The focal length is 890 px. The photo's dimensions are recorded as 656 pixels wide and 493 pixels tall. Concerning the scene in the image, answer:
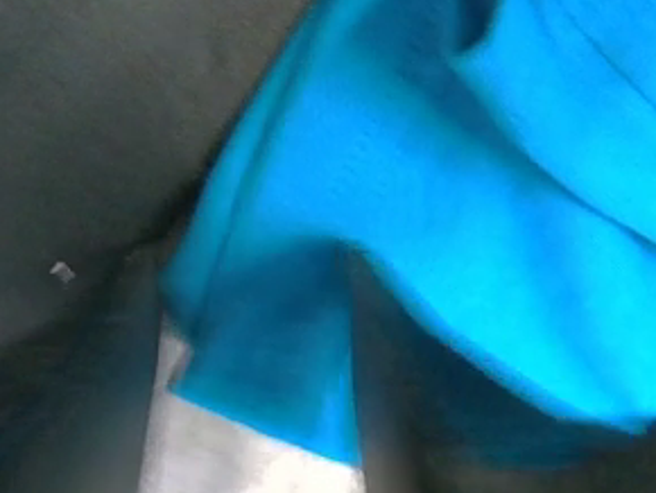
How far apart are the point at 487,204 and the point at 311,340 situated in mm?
37

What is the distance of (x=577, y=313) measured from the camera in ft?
0.528

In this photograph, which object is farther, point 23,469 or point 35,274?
point 35,274

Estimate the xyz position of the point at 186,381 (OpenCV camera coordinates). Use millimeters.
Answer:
(-23, 22, 149)

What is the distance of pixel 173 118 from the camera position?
13.7 centimetres

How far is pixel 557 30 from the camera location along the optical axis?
0.417 feet

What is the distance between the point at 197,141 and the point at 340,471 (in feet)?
0.242

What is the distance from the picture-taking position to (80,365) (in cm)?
9.4

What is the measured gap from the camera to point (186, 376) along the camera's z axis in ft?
0.487

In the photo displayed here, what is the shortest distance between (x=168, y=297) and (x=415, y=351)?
5.8 cm

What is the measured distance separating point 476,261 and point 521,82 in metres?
0.035

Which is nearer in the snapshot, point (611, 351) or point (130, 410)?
point (130, 410)

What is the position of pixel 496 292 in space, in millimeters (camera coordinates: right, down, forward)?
(29, 8, 155)

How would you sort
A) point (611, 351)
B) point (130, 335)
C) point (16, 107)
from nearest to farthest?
point (130, 335) < point (16, 107) < point (611, 351)

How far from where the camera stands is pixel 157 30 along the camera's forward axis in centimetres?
13.0

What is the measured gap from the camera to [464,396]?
0.285ft

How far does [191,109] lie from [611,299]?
0.268 feet

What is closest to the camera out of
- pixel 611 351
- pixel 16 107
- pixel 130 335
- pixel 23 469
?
pixel 23 469

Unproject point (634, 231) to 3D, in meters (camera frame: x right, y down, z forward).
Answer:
(0.053, -0.003, 0.157)

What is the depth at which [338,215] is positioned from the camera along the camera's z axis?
14.3 centimetres

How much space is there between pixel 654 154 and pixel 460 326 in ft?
0.141

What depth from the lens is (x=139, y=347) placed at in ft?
0.363

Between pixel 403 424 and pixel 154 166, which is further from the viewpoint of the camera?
pixel 154 166
